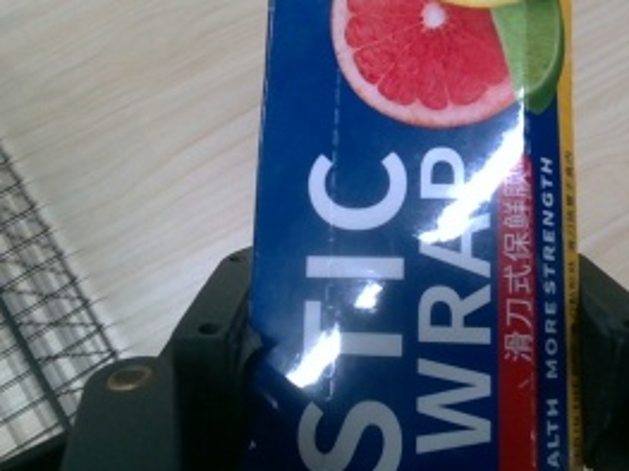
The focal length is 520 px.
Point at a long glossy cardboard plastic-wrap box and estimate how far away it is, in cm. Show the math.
Location: (414, 429)
Endpoints: (254, 248), (575, 248)
Apparent size = 575 - 254 = 321 px
True size ≈ 4.7 cm
Depth = focal length * true size / apparent size = 520 * 4.7 / 321 = 7.6 cm
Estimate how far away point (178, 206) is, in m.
0.245
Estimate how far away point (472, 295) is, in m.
0.073
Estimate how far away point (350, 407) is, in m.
0.072
